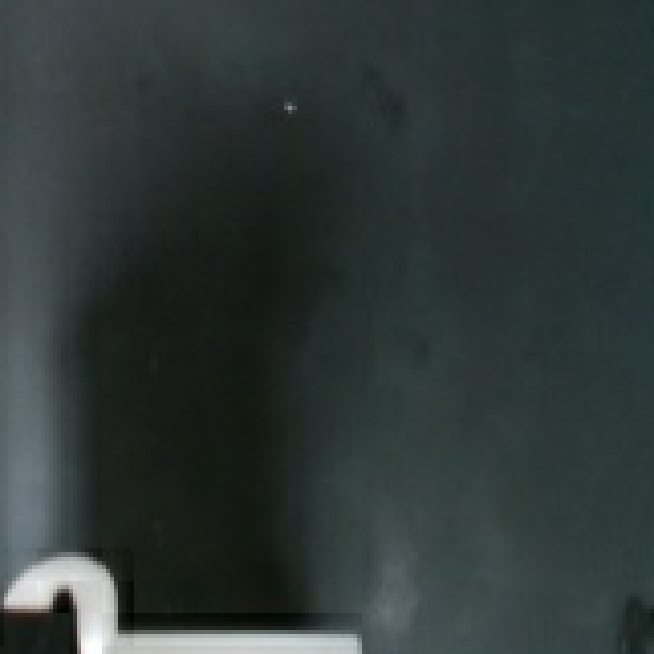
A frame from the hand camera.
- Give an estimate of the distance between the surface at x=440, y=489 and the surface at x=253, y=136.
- 80 millimeters.
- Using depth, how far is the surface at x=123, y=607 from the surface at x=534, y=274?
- 131 millimeters.
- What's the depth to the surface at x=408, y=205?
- 178 millimeters.
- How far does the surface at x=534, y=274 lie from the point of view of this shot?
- 184 millimeters.
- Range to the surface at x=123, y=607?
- 189 millimeters.
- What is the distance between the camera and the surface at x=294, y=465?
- 187 millimeters.
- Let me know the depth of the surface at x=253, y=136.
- 172 millimeters.
